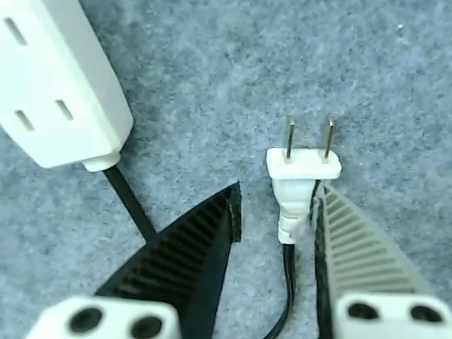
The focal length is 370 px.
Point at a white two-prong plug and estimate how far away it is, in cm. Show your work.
Position in the image: (296, 170)
Edge pixels: (272, 183), (340, 173)
Size in pixels = sqrt((340 - 272)^2 + (183 - 173)^2) = 69 px
True size: about 2.2 cm
Distance = focal length * true size / size in pixels = 370 * 2.2 / 69 = 11.8 cm
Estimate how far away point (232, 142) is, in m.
0.117
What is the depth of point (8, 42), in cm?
8.3
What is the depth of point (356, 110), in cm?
11.1
